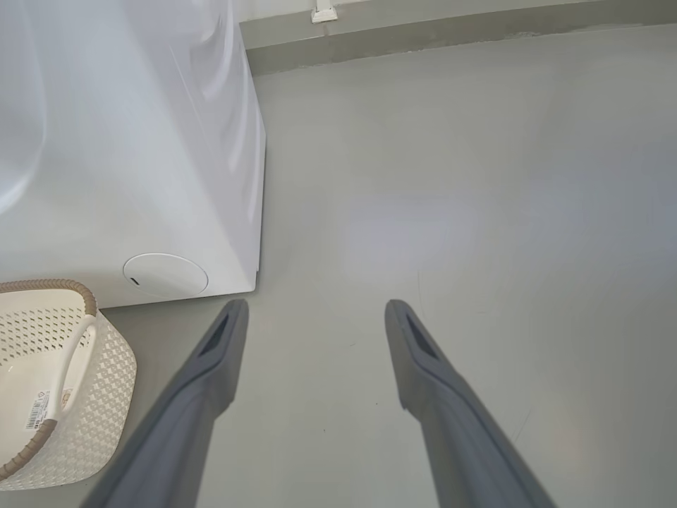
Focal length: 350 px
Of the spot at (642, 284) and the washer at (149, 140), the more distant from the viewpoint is the spot at (642, 284).
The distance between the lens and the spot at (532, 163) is 24.0 inches.
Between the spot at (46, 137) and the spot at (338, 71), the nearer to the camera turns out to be the spot at (46, 137).
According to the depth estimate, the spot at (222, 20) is 17.2 inches from the camera.
